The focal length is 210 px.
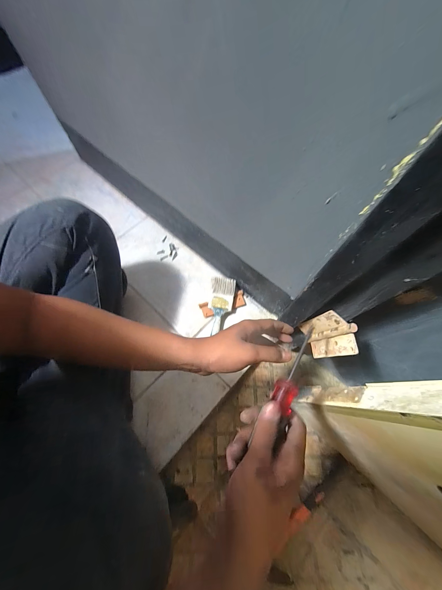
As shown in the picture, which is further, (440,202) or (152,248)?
(152,248)

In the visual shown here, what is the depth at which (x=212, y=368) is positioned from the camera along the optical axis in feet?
0.963

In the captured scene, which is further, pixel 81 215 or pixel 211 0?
pixel 81 215

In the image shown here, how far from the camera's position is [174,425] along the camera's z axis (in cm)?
46.2

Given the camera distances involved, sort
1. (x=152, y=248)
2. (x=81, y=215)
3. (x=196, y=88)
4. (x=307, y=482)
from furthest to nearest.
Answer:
1. (x=152, y=248)
2. (x=307, y=482)
3. (x=81, y=215)
4. (x=196, y=88)

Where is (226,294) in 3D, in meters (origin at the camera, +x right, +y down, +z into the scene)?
(0.014, 0.000, 0.562)

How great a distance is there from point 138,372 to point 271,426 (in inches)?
14.72

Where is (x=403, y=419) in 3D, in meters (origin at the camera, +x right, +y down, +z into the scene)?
(0.172, 0.118, 0.201)

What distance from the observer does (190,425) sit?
46.2cm

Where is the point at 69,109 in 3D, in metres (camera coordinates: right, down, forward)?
(-0.417, -0.508, 0.586)

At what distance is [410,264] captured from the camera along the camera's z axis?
18.7cm

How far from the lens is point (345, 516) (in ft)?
1.437

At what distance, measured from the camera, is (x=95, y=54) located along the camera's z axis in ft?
1.280

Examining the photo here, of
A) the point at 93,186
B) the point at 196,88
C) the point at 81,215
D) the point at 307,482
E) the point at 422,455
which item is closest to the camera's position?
the point at 422,455

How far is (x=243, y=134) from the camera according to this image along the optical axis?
0.386m

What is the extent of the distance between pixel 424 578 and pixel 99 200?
48.55 inches

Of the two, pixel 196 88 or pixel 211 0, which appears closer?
pixel 211 0

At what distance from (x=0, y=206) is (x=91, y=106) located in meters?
0.510

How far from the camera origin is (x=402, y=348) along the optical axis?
0.304 m

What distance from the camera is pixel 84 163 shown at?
779 mm

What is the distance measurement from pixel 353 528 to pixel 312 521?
81 mm

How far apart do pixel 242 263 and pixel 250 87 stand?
0.292 meters

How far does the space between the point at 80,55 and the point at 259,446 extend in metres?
0.740
